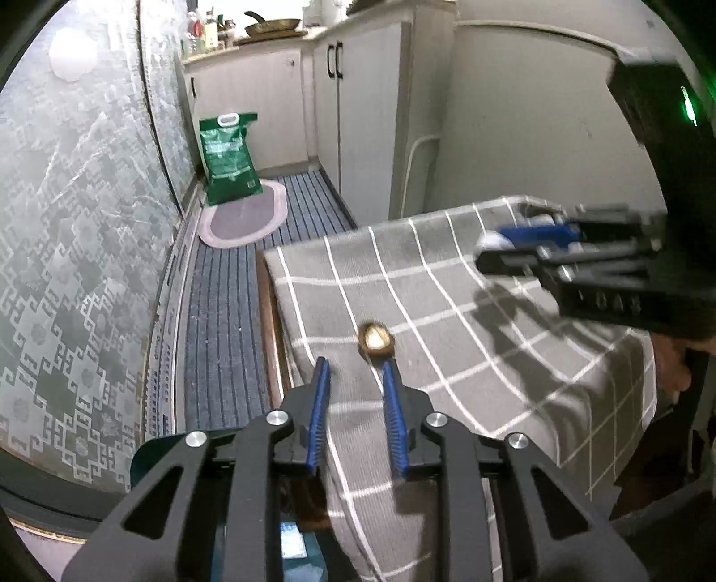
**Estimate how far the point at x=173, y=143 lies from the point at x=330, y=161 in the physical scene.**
~68.6 cm

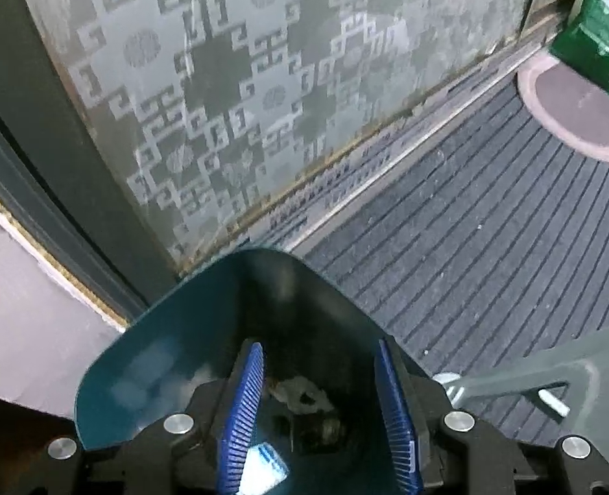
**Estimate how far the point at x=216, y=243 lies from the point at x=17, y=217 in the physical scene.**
~26.8 cm

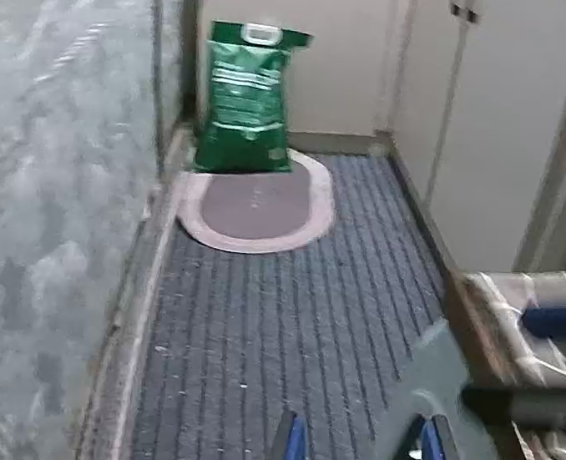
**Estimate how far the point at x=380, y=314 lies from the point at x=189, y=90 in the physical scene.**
~95.5 cm

